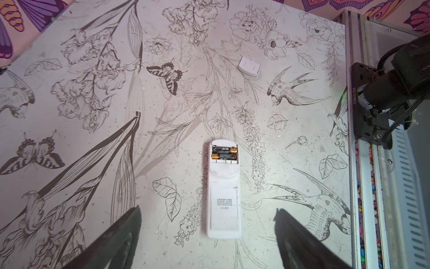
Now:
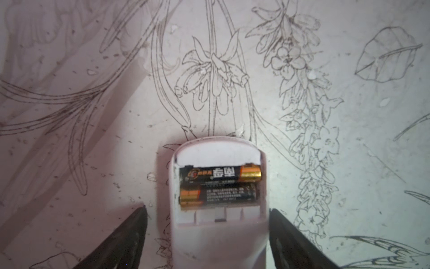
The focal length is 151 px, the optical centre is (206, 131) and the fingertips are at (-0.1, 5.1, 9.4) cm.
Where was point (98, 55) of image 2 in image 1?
[188, 115]
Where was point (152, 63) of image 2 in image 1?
[203, 118]
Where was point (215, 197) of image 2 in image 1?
[222, 156]
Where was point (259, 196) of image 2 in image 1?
[236, 157]
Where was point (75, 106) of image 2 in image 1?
[179, 128]
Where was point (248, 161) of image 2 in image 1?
[232, 146]
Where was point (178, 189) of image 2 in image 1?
[211, 152]
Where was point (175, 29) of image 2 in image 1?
[211, 110]
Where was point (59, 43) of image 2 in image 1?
[177, 111]
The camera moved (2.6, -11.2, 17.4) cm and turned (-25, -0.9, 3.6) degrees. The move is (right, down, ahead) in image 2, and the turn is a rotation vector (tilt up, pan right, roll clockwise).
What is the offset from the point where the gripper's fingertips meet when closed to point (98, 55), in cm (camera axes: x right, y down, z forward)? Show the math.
Match in image 1: (188, 115)
Lens distortion: small
Without the rotation = (188, 115) rotated by (25, 0.9, -3.6) degrees = (184, 42)
Shift in x = 184 - 98 = 86 px
Pixels from centre = 184 - 206 = -22 px
Depth = (focal length × move right - pixels from centre × move ahead) / shift = (151 × 2.6 - (-22) × 17.4) / 86 = (392.6 - (-382.8)) / 86 = 775.4 / 86 = 9.0 cm
Right of the camera ≈ -6.4 cm
Down from the camera ≈ -4.2 cm
Offset = (right, down, depth) - fingertips = (-6.4, -4.2, 9.0) - (-0.1, 5.1, 9.4) = (-6.3, -9.3, -0.4) cm
Between the fingers? no
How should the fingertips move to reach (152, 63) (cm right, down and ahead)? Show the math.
Match in image 1: (203, 118)
Lens distortion: small
Without the rotation = (203, 118) rotated by (25, 0.9, -3.6) degrees = (202, 44)
Shift in x = 202 - 152 = 50 px
Pixels from centre = 202 - 206 = -4 px
Depth = (focal length × move right - pixels from centre × move ahead) / shift = (151 × 2.6 - (-4) × 17.4) / 50 = (392.6 - (-69.6)) / 50 = 462.2 / 50 = 9.2 cm
Right of the camera ≈ -3.3 cm
Down from the camera ≈ -3.9 cm
Offset = (right, down, depth) - fingertips = (-3.3, -3.9, 9.2) - (-0.1, 5.1, 9.4) = (-3.2, -9.0, -0.2) cm
Between the fingers? no
